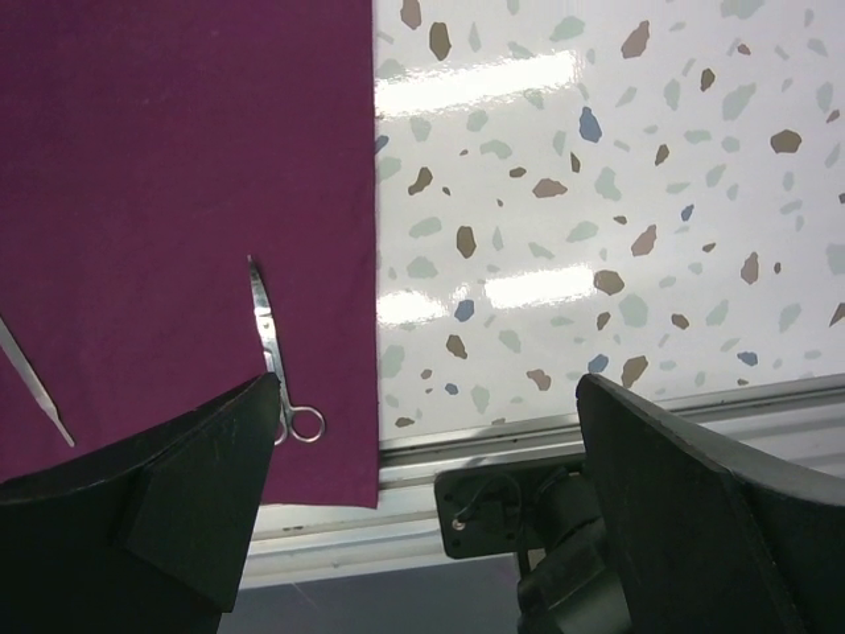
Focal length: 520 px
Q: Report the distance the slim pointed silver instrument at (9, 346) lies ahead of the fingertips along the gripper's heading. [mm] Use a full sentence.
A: Along the tool axis, the slim pointed silver instrument at (9, 346) sits beyond the tool tip by 130 mm.
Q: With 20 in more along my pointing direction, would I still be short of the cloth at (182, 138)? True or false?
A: false
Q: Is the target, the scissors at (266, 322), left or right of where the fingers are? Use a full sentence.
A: The scissors at (266, 322) lies to the gripper's left.
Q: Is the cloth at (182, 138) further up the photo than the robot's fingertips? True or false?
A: True.
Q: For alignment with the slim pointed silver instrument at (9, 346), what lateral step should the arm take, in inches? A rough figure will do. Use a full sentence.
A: Centering the tool tip on the slim pointed silver instrument at (9, 346) calls for a sideways translation of 11 in to the left.
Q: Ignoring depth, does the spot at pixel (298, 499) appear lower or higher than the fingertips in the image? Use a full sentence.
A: The spot at pixel (298, 499) is lower in the image.
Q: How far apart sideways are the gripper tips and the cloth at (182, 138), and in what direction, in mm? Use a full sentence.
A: Measured sideways from the fingers, the position of the cloth at (182, 138) is 152 mm to the left.
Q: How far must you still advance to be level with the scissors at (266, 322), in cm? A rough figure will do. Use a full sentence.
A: The approach depth from the fingertips to the scissors at (266, 322) is about 14 cm.
